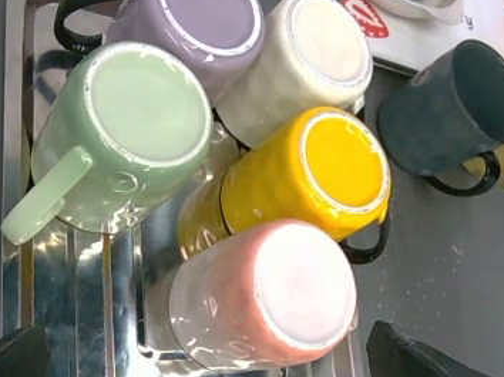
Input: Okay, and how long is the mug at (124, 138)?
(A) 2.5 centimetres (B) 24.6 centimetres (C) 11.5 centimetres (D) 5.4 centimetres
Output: (C) 11.5 centimetres
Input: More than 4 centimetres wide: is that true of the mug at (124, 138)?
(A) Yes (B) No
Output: (A) Yes
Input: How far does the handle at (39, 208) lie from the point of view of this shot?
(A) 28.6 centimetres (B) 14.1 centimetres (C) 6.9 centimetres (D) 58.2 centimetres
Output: (A) 28.6 centimetres
